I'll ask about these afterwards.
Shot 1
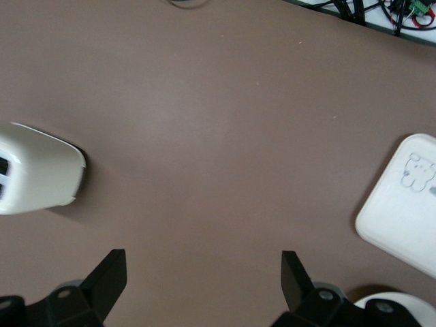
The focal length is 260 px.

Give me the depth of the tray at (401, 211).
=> 0.492 m
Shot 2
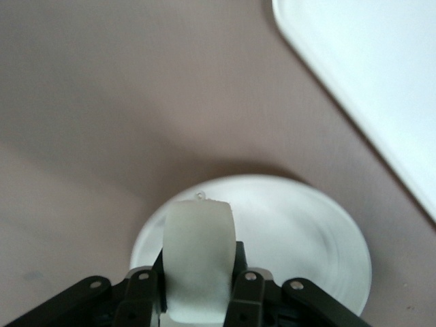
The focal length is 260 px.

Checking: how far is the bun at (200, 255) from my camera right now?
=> 0.124 m
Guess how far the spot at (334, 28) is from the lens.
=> 0.175 m
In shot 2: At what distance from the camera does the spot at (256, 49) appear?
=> 0.186 m
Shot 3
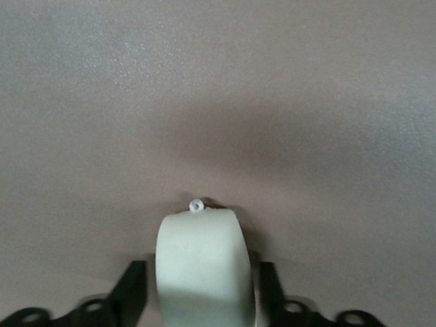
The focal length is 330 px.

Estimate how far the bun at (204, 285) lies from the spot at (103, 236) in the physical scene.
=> 0.064 m
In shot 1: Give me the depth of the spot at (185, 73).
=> 0.545 m
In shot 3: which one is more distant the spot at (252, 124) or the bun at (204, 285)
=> the spot at (252, 124)
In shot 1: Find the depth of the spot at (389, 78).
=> 0.495 m
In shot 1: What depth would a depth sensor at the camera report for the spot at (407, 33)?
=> 0.489 m
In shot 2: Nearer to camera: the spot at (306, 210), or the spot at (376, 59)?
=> the spot at (376, 59)
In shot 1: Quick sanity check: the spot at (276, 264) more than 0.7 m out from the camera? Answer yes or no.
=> no
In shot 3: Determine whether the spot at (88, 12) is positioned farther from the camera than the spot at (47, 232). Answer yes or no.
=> no
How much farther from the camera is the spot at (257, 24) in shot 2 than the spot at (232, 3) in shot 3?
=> 0.046 m
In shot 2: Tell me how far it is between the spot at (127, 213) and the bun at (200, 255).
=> 0.128 m
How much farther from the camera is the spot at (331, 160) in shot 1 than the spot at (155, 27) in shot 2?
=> 0.328 m
